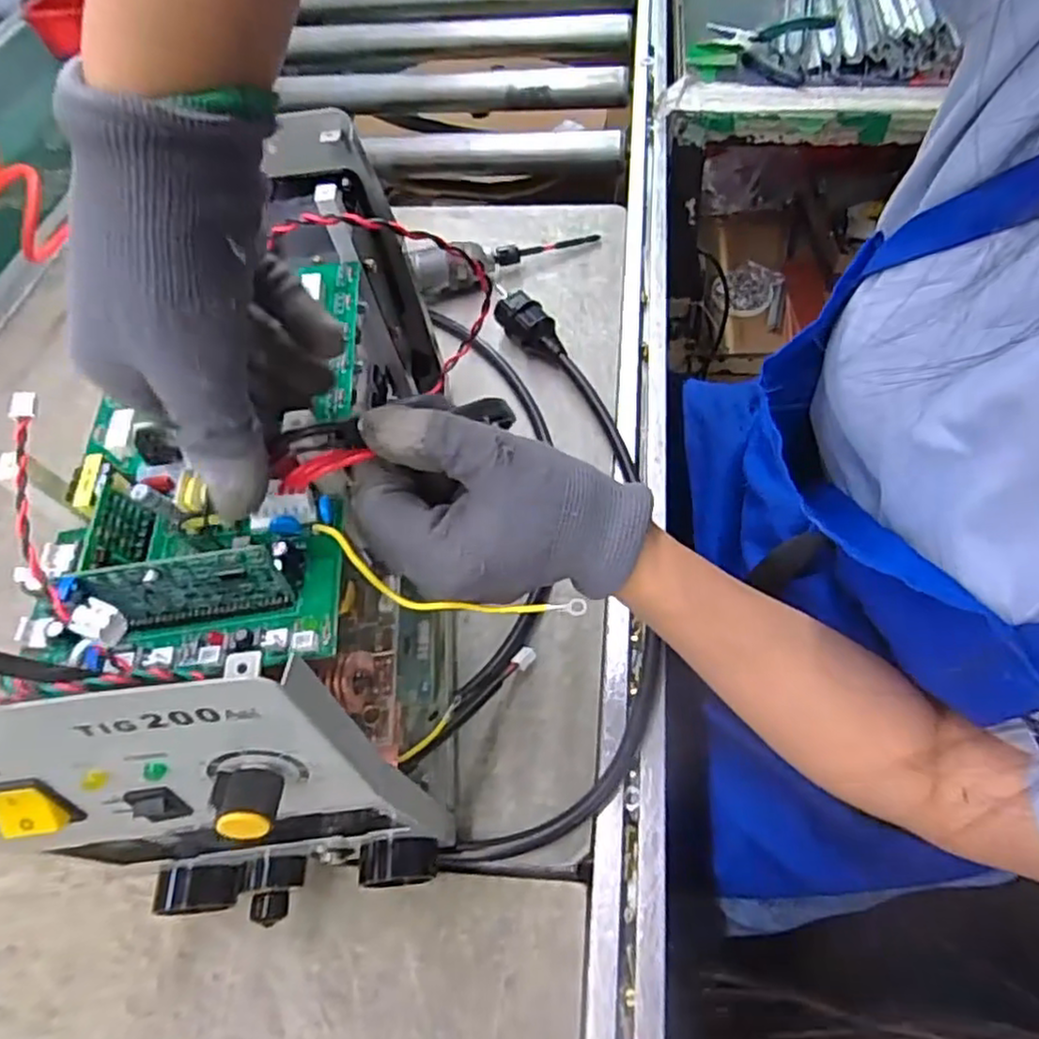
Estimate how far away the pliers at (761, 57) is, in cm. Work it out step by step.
Edges: (708, 30), (834, 17)
Real size parallel to the image plane ~ 15.0 cm
Apparent size = sqrt((834 - 708)**2 + (30 - 17)**2) = 127 px
Focal length ~ 690 px
Distance from the camera = focal length * real size / apparent size = 690 * 15.0 / 127 = 81.5 cm
